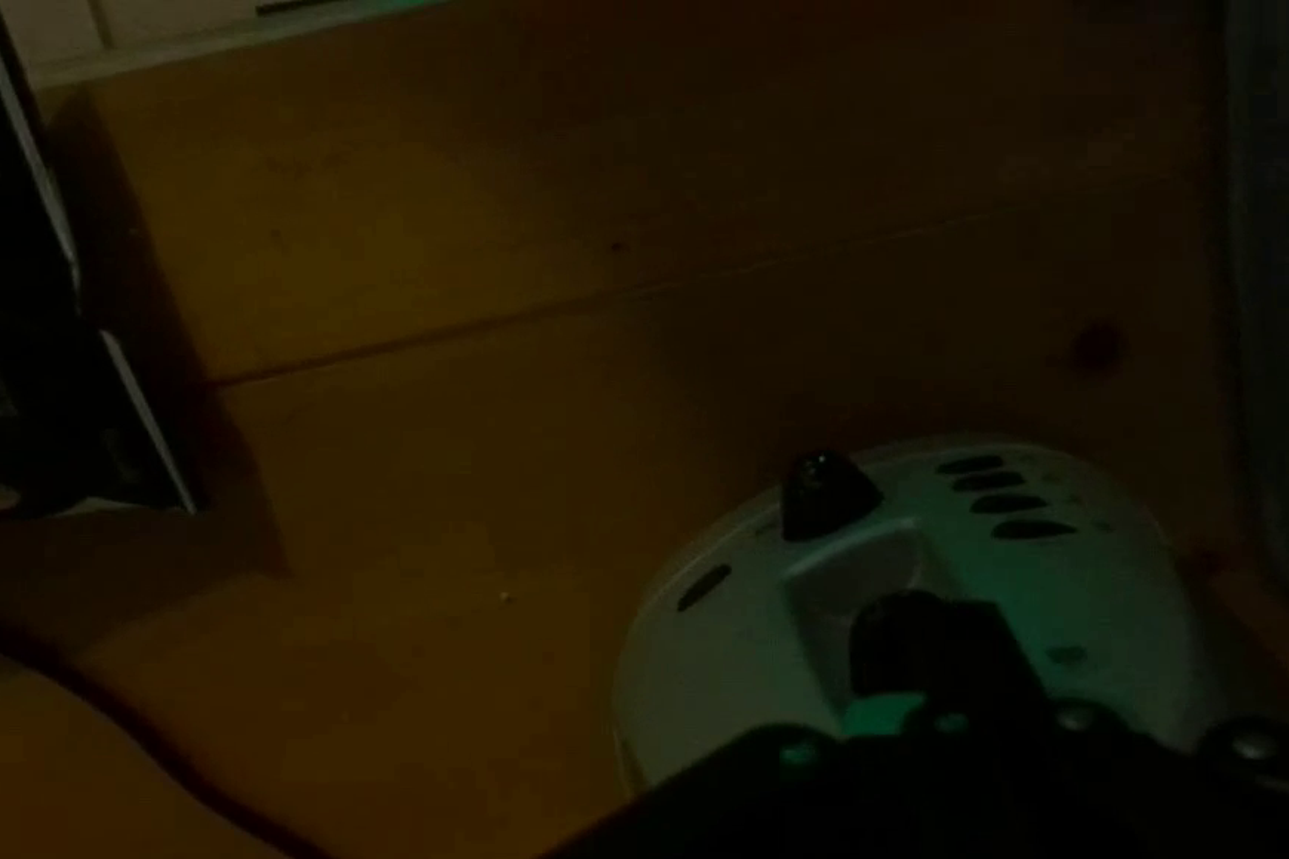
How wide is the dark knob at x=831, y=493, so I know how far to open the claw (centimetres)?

Side to side, the width of the dark knob at x=831, y=493 is about 2.0 cm.

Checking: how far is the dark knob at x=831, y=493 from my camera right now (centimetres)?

The distance between the lens and the dark knob at x=831, y=493 is 24.4 cm.

